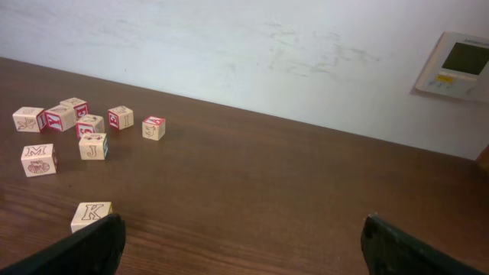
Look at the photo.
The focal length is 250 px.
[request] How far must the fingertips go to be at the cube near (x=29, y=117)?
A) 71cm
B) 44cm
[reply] B) 44cm
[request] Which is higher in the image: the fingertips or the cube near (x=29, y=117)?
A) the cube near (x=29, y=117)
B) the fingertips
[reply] A) the cube near (x=29, y=117)
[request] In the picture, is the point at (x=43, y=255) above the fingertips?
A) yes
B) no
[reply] B) no
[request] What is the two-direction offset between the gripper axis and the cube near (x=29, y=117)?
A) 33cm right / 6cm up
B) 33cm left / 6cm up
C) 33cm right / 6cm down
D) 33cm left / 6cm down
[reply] D) 33cm left / 6cm down
